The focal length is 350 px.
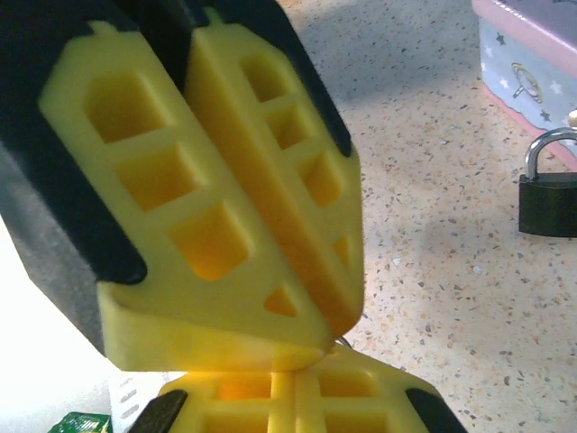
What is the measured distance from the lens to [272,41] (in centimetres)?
7.3

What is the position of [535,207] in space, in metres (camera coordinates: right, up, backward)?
(0.115, 0.006, -0.163)

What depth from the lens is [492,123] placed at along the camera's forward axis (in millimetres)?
206

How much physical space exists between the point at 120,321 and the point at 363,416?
1.65 inches

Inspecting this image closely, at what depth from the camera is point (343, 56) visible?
287 millimetres

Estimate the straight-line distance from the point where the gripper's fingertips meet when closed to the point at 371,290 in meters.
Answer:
0.118

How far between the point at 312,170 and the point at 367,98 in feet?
0.679

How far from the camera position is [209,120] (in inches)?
2.70

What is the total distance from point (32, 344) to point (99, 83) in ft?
1.298

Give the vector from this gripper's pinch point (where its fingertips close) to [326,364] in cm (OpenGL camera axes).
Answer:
(0.6, 0.5, 2.1)

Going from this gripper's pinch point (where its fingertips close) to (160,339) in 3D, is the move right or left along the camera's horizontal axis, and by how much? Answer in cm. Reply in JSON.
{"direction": "left", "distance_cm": 2.0}

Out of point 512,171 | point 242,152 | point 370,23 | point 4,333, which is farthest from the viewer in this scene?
point 4,333

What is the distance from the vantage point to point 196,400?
0.061 meters

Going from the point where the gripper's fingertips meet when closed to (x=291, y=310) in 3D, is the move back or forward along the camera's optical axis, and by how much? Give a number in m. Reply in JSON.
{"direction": "back", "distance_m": 0.035}

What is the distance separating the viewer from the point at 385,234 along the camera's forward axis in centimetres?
21.1

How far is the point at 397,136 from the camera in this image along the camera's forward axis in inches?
9.21

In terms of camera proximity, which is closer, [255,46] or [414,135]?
[255,46]

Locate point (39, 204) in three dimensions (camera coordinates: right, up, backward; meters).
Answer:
(-0.030, 0.002, -0.042)

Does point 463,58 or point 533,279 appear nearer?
point 533,279

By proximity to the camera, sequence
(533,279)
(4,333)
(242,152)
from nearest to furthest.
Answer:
(242,152) < (533,279) < (4,333)

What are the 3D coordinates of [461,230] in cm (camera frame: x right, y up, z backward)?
(9.3, -0.6, -19.1)

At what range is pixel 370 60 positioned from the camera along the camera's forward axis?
10.68 inches

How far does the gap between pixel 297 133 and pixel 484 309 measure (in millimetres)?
149

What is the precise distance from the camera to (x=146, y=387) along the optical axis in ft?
0.826

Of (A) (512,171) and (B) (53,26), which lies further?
(A) (512,171)

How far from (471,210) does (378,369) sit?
15.2cm

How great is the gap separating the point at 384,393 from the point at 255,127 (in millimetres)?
53
